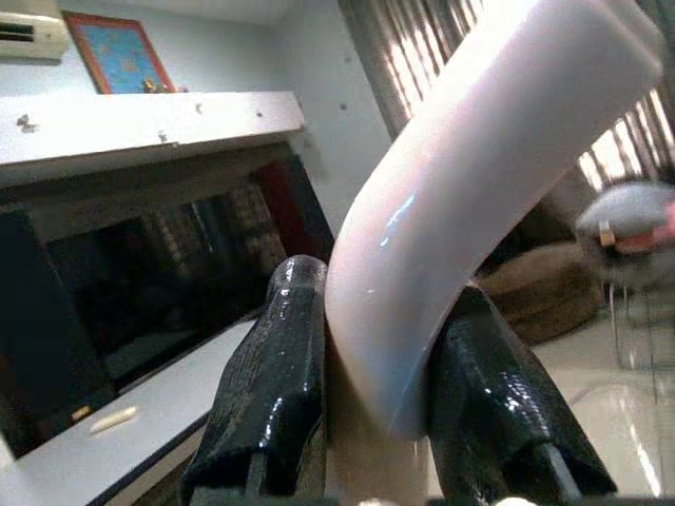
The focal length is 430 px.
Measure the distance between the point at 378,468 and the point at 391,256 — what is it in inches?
1.42

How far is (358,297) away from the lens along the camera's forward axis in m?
0.066

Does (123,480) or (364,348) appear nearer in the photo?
(364,348)

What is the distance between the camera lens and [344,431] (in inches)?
2.79

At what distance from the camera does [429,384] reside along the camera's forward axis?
0.069 m

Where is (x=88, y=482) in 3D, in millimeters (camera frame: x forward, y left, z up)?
(854, 498, -467)

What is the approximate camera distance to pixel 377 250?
2.60 inches

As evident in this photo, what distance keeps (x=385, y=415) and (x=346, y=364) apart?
0.036 ft

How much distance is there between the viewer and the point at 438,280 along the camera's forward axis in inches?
2.45

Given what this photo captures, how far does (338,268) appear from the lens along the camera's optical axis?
72 millimetres

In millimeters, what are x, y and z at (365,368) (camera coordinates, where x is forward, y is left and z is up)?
(69, -4, -19)

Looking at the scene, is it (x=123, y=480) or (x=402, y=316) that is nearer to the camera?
(x=402, y=316)

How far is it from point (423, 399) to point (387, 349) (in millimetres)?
11

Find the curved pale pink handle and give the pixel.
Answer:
[475, 178]

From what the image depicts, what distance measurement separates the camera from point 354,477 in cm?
7.1

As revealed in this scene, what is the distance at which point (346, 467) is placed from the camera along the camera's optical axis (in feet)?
0.238
